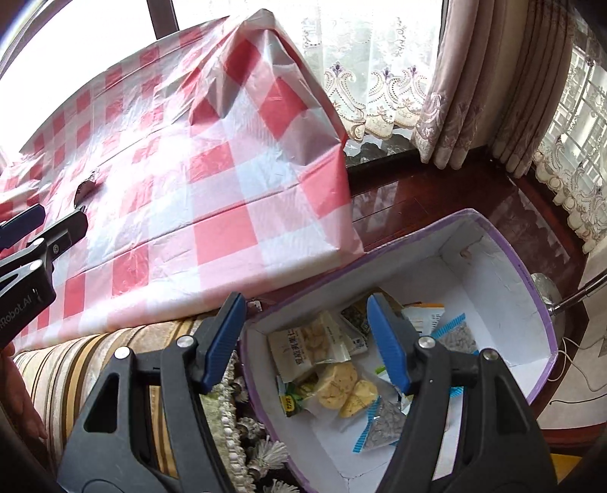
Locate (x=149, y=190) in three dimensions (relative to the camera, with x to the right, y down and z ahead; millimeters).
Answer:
(-199, -57, 242)

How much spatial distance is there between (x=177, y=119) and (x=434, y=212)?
42.27 inches

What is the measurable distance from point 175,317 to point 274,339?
0.126m

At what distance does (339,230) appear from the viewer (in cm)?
19.2

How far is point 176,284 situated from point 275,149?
171 mm

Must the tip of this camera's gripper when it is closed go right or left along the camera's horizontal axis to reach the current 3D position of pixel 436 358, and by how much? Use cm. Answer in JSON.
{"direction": "right", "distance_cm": 4.4}

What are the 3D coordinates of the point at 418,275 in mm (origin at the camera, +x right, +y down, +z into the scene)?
(163, 59, 313)

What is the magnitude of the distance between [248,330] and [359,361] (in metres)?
0.149

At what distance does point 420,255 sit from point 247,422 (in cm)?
27.7

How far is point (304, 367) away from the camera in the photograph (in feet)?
0.744

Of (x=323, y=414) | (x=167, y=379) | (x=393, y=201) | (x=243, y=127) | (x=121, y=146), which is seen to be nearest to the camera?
(x=167, y=379)

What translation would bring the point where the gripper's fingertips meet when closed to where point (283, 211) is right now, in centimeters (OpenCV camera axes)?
(-2.3, -5.9, 8.0)

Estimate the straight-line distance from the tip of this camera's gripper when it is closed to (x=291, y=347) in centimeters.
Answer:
14.4

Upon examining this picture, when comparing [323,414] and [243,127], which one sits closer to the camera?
[323,414]

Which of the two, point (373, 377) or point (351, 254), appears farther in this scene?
point (373, 377)

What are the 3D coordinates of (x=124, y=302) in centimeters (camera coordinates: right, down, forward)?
(-17.3, 6.3, 16.4)

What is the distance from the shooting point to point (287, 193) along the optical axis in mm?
220

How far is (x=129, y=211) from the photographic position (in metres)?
0.226

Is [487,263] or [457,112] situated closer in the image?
[487,263]

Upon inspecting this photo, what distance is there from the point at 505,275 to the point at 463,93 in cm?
80.4

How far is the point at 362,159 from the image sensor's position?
102.4 centimetres

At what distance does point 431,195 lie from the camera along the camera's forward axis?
1045 mm

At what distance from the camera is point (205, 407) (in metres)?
0.107

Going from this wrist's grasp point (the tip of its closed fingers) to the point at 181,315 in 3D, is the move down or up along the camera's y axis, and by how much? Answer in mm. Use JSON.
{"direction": "down", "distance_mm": 30}

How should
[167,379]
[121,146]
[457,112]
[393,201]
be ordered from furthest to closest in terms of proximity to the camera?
[393,201] > [457,112] > [121,146] > [167,379]

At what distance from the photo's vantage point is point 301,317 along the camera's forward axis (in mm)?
262

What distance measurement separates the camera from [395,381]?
69 mm
